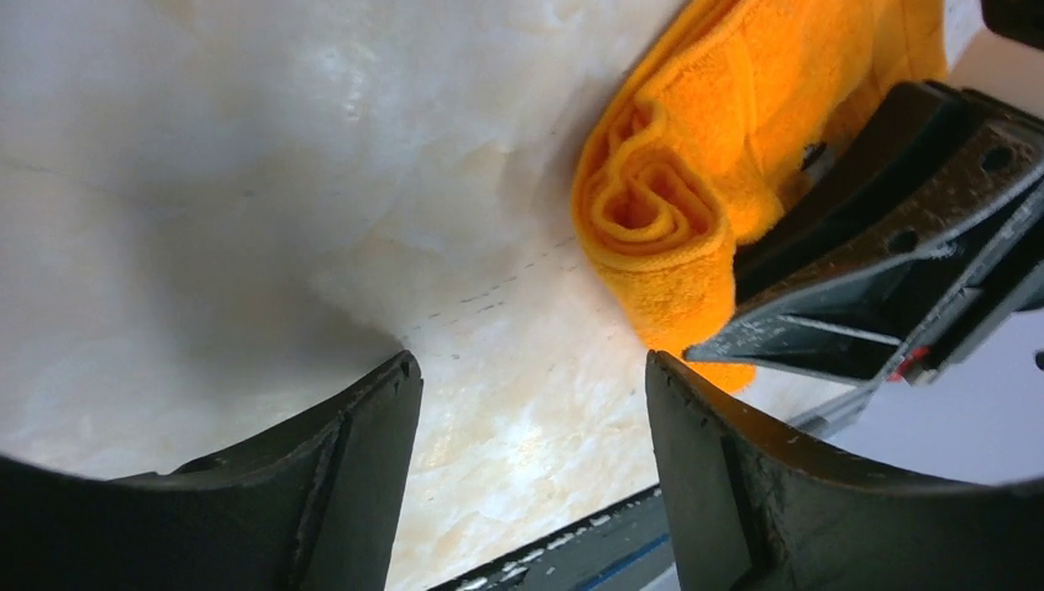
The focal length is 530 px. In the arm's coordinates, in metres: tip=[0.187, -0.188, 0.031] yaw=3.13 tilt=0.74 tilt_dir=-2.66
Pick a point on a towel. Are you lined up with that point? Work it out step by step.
Towel: at (766, 74)
Going straight down, the gripper lands at: (483, 326)
Gap right in the picture: about 0.098 m
Gap up in the picture: about 0.067 m
Picture right, in the arm's axes = (cos(yaw), sin(yaw)) = (cos(3.13), sin(3.13)) = (-1.000, 0.012)
Picture up, in the arm's axes = (-sin(yaw), cos(yaw)) = (-0.012, -1.000)
Move = gap right * picture right + gap up * picture up = 0.098 * (-1.000, 0.012) + 0.067 * (-0.012, -1.000) = (-0.099, -0.066) m
Target = tip + move = (0.187, -0.188) + (-0.099, -0.066) = (0.088, -0.254) m
Length of the move = sqrt((-0.099)^2 + (-0.066)^2) = 0.119 m
Lined up (within 0.02 m)? 0.119 >= 0.02, so no
